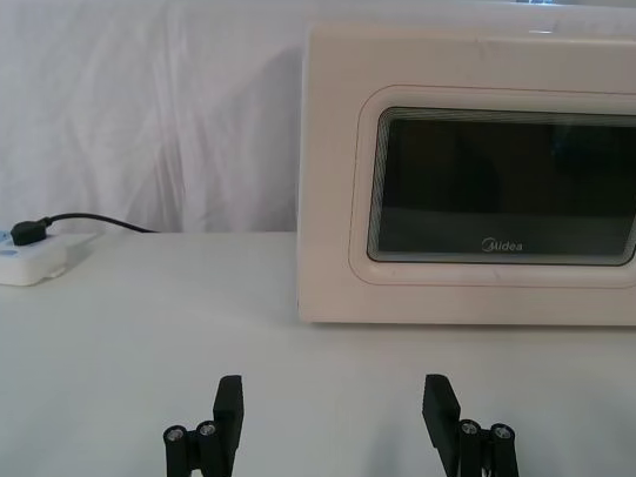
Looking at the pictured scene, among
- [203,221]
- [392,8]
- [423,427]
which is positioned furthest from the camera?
[203,221]

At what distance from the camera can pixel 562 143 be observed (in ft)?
1.165

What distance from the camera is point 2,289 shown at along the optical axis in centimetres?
46.2

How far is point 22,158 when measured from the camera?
2.013ft

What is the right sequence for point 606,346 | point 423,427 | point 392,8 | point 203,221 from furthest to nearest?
1. point 203,221
2. point 392,8
3. point 606,346
4. point 423,427

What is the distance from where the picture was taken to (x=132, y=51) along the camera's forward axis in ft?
1.920

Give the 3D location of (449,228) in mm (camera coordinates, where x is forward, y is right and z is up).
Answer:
(378, 106, 8)

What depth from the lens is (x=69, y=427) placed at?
30.1cm

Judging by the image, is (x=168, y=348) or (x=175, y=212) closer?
(x=168, y=348)

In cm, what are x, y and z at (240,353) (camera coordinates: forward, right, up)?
(38.2, -6.4, -9.4)

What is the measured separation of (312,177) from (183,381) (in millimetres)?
180

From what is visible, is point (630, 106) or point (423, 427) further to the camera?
point (630, 106)

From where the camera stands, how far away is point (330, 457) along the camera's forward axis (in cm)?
28.6

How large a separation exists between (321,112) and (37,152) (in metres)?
0.477

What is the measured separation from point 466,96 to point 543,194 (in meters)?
0.107

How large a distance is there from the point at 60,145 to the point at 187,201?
18.2cm

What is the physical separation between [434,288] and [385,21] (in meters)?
0.391

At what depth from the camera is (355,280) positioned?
0.385 metres

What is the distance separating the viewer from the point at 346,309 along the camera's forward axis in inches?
15.57

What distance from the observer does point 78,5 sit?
0.562 m

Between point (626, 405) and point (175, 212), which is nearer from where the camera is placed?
point (626, 405)

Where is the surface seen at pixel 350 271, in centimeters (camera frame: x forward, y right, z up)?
(38.2, 2.7, -2.7)

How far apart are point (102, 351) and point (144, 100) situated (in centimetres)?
36.4
